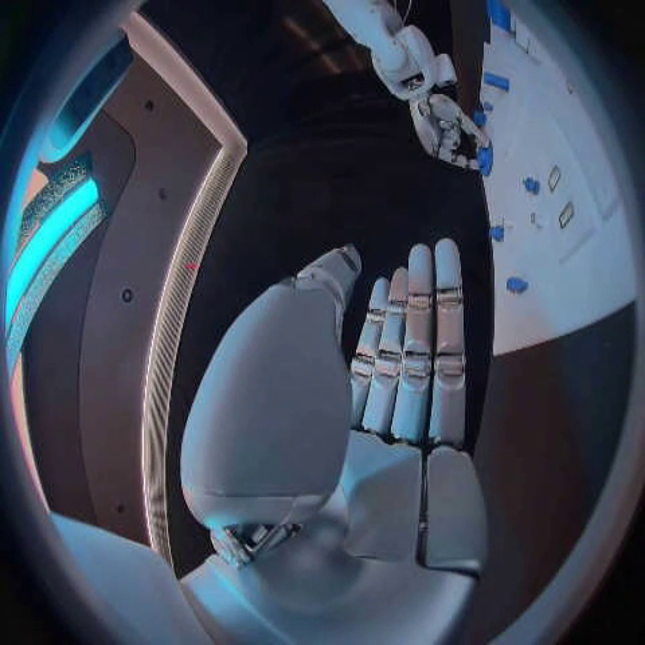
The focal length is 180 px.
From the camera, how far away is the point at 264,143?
113.6 centimetres

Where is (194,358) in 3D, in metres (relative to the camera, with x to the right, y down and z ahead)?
(-0.738, 0.157, 0.870)

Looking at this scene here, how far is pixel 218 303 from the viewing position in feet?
2.880

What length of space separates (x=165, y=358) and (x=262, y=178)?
1.115m

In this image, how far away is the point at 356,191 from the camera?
727 millimetres

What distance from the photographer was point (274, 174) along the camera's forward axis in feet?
3.158

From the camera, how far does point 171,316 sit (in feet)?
3.084

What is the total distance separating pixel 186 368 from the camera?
881mm

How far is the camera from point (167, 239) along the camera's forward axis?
90.6 cm

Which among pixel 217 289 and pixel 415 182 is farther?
pixel 217 289

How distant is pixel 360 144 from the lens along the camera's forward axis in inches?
30.94

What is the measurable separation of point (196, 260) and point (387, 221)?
117.5 centimetres

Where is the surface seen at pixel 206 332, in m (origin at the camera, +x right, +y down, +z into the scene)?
(-0.644, 0.041, 0.869)

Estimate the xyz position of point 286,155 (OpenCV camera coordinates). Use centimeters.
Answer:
(-25.0, -85.5, 97.3)

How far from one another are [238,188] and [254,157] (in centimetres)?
25.8

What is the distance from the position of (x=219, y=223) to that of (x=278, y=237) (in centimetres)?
59.2

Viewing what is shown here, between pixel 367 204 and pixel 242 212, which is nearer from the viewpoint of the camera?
pixel 367 204

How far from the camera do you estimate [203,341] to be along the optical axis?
0.862 m

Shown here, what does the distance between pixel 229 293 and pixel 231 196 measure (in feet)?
2.166

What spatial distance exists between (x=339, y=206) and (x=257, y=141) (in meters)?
1.115

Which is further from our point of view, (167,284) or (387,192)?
(167,284)
